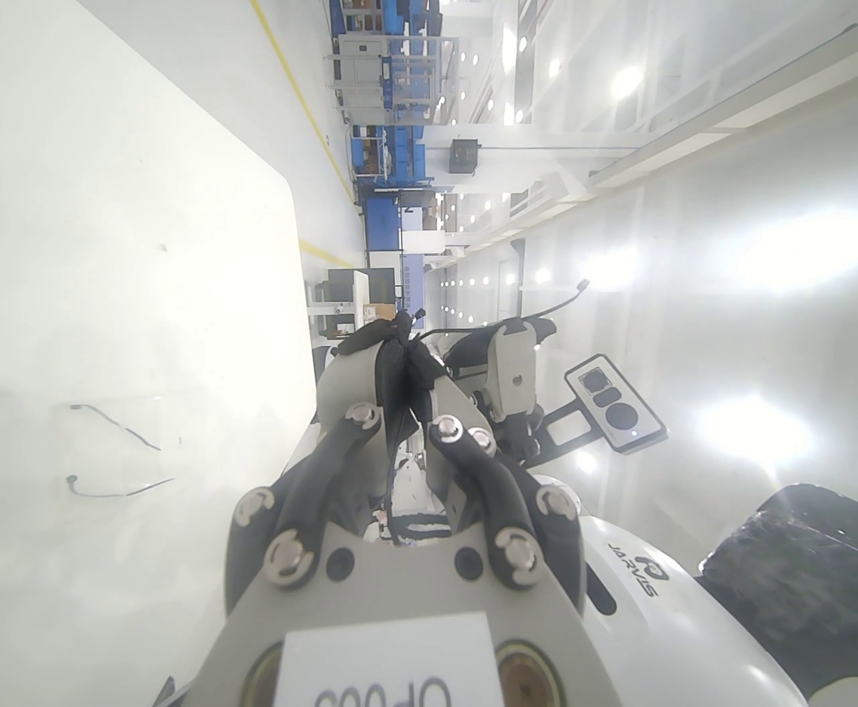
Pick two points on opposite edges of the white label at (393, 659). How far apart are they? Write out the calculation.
Real span ≈ 3.4 cm
Edges: (281, 659), (495, 659)
Apparent span = 495 - 281 = 214 px
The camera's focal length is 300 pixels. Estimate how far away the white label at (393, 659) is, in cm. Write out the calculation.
Distance from the camera = focal length × real span / apparent span = 300 × 3.4 / 214 = 4.8 cm
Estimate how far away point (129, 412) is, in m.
0.267
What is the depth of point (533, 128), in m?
5.109
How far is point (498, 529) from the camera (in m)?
0.064
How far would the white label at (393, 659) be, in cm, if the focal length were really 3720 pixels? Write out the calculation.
Distance from the camera = focal length × real span / apparent span = 3720 × 3.4 / 214 = 59.1 cm
